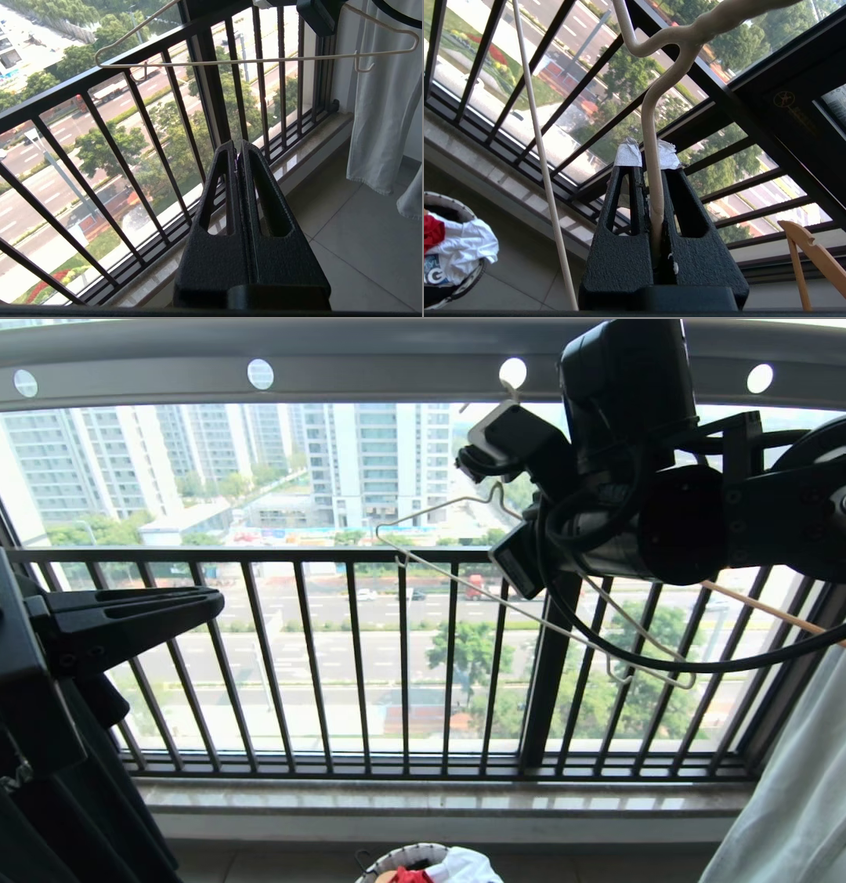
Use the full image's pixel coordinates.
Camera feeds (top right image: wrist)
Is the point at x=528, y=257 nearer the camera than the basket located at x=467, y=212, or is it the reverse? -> The basket located at x=467, y=212
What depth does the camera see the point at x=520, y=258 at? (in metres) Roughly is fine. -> Roughly 1.04 metres
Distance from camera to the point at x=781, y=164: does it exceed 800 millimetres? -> Nope
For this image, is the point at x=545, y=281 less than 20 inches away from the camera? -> Nope
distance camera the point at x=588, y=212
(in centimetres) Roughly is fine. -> Roughly 102 centimetres
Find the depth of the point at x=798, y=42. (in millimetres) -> Roughly 511 millimetres
